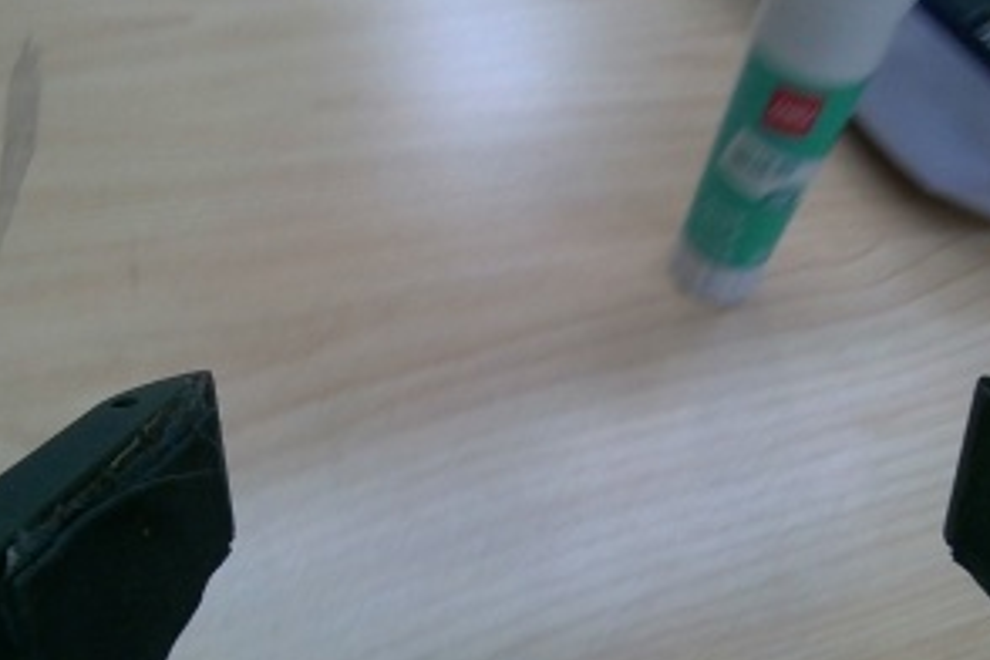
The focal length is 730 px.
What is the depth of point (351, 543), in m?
0.160
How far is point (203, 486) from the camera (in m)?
0.077
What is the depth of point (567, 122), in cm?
23.2
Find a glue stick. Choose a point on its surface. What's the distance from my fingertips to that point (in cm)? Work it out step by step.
Where the fingertips would meet: at (578, 429), depth ≈ 11.2 cm
Glue stick: at (826, 25), depth ≈ 13.1 cm
Ahead = object depth - fingertip depth = 13.1 - 11.2 = 1.9 cm
Right of the fingertips ≈ 4.7 cm
Down from the fingertips ≈ -7.2 cm
Straight-line distance = √(ahead² + right² + down²) = √(1.9² + 4.7² + (-7.2)²) = 8.8 cm
